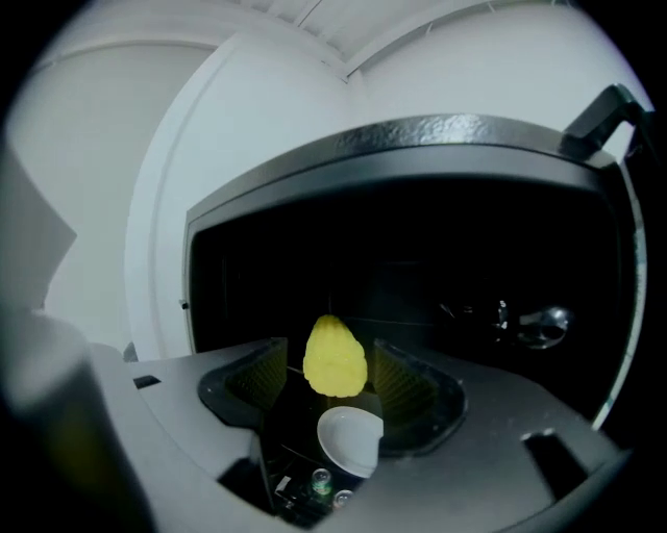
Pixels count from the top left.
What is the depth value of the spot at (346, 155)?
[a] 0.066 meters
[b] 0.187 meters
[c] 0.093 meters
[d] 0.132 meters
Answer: a
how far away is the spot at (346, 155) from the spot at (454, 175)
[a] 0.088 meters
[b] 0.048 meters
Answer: b
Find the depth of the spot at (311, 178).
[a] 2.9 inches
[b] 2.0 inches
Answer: a
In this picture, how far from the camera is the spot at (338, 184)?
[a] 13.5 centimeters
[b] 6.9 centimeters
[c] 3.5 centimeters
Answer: b
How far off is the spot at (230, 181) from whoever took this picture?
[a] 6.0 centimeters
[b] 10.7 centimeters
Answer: b
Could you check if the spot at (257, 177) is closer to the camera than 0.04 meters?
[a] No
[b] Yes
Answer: a
